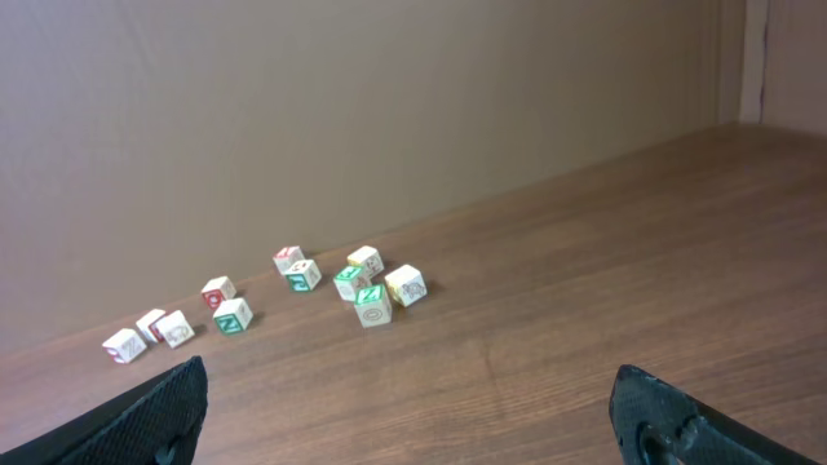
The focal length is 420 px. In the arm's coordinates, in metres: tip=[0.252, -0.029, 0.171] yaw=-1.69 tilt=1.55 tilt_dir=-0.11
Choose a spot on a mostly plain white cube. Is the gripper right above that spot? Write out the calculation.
Mostly plain white cube: at (403, 279)
Where the gripper would land: below the image
Gap right in the image ≈ -0.054 m
Gap up in the image ≈ 0.307 m
Image right, in the arm's axes = (cos(yaw), sin(yaw)) = (cos(-1.69), sin(-1.69)) = (-0.119, -0.993)
Image up, in the arm's axes = (-sin(yaw), cos(yaw)) = (0.993, -0.119)
Move = gap right × image right + gap up × image up = -0.054 × (-0.119, -0.993) + 0.307 × (0.993, -0.119) = (0.311, 0.017) m
New position = tip + move = (0.252, -0.029) + (0.311, 0.017) = (0.563, -0.012) m
Distance to move = √(0.311² + 0.017²) = 0.311 m
Lined up (within 0.02 m)? 0.311 ≥ 0.02, so no
